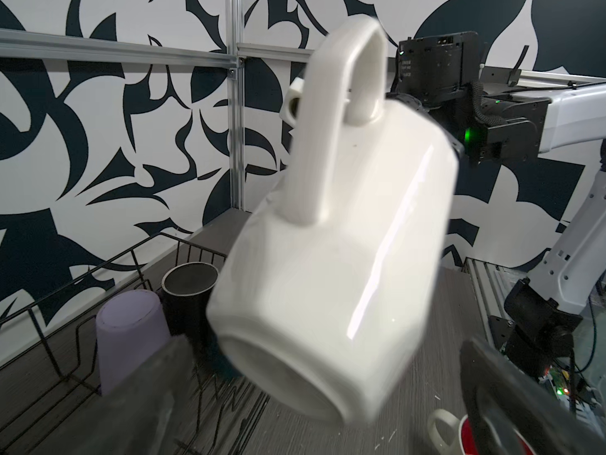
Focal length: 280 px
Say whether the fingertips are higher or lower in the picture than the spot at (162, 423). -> Higher
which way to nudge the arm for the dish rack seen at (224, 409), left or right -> Left
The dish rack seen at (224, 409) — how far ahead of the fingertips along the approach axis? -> 6.1 inches
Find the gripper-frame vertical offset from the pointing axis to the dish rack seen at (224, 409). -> 13.1 inches down
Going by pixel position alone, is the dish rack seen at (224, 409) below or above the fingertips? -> Below
